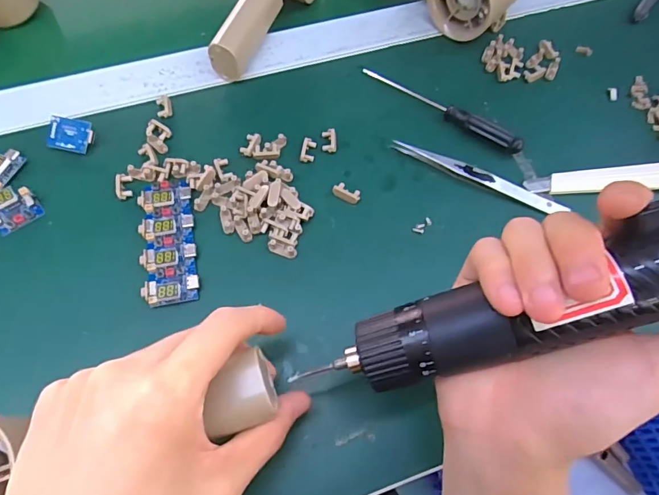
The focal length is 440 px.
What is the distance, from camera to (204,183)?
0.300m

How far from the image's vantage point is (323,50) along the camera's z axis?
0.360 metres

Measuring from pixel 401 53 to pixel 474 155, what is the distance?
0.361 ft

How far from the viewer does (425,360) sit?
18.4 cm

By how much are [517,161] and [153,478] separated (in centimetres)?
29.8

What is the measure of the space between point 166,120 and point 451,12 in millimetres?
243

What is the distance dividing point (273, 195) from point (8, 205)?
6.72 inches

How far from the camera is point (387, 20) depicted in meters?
0.379

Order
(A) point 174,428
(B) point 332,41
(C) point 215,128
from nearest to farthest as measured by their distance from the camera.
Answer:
(A) point 174,428
(C) point 215,128
(B) point 332,41

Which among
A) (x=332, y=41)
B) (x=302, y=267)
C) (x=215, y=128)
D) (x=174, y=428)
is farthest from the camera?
(x=332, y=41)

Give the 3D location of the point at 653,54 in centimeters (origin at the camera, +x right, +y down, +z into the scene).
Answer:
(27.1, -16.1, 37.1)

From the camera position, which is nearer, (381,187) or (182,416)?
(182,416)

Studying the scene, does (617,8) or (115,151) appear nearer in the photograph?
(115,151)

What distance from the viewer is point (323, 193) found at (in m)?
0.308

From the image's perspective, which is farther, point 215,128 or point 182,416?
point 215,128

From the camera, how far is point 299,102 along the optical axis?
1.116 ft

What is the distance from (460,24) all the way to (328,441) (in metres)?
0.329

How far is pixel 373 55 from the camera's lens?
36.2 cm

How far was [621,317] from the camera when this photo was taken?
0.169 meters

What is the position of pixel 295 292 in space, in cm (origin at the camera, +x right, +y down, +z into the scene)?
(-2.2, 2.9, 28.6)

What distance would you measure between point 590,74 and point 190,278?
0.349m

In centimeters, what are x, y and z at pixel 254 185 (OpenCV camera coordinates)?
(-5.1, -4.2, 30.1)

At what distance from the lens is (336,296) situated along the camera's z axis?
285 millimetres
